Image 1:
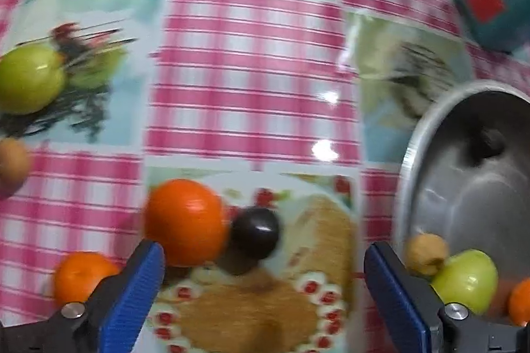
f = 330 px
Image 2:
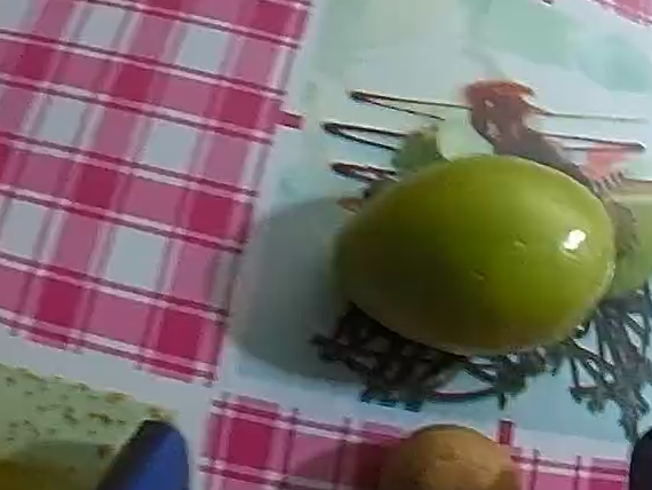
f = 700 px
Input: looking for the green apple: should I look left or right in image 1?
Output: left
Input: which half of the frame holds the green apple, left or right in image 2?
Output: right
